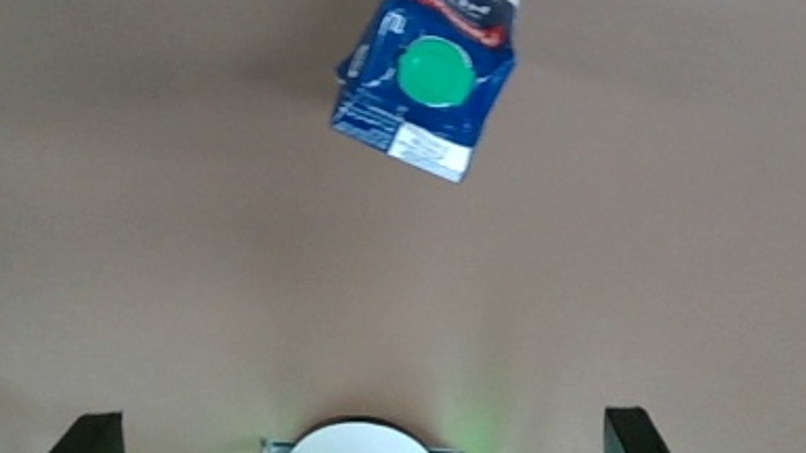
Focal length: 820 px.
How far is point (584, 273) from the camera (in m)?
0.661
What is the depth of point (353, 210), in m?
0.649
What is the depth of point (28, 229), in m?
0.674
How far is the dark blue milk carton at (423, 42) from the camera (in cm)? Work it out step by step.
Physical span ≈ 7.1 cm
Opposite edges: (372, 19), (505, 80)
Span in the image = sqrt((505 - 372)^2 + (80 - 19)^2) = 146 px
Distance = focal length * physical span / span in the image = 820 * 7.1 / 146 = 39.9 cm
